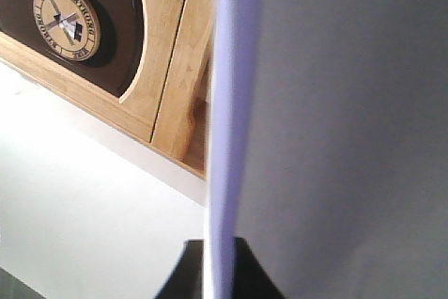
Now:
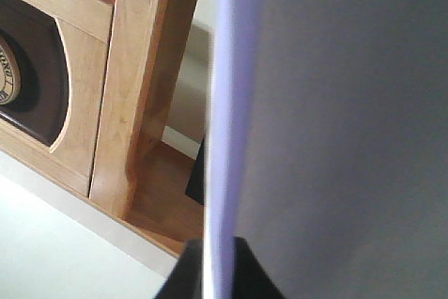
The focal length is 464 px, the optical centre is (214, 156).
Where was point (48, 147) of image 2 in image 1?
[118, 97]
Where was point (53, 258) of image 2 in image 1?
[109, 203]
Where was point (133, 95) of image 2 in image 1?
[201, 45]
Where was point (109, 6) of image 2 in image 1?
out of view
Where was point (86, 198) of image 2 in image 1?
[148, 143]
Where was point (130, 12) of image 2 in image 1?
out of view
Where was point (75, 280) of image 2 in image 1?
[129, 223]
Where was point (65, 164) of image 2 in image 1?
[132, 112]
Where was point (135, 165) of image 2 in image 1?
[194, 111]
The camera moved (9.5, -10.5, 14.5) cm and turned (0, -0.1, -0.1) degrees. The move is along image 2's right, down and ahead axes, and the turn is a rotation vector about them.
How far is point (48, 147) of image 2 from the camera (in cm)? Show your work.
Same point in image 1: (118, 97)
Lens distortion: small
Without the rotation = (118, 97) rotated by (0, 0.1, 0.1) degrees = (119, 97)
Parallax in x = 119 - 48 = 71 px
Pixels from centre = 119 - 214 = -95 px
Depth = (focal length * move right - pixels from centre * move ahead) / parallax = (464 * 9.5 - (-95) * 14.5) / 71 = (4408 - (-1377.5)) / 71 = 5785.5 / 71 = 81.5 cm
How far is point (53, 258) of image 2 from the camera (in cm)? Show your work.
Same point in image 1: (109, 203)
Lens distortion: small
Without the rotation = (109, 203) rotated by (0, 0.1, 0.1) degrees = (110, 203)
Parallax in x = 110 - 53 = 57 px
Pixels from centre = 110 - 214 = -104 px
Depth = (focal length * move right - pixels from centre * move ahead) / parallax = (464 * 9.5 - (-104) * 14.5) / 57 = (4408 - (-1508)) / 57 = 5916 / 57 = 103.8 cm
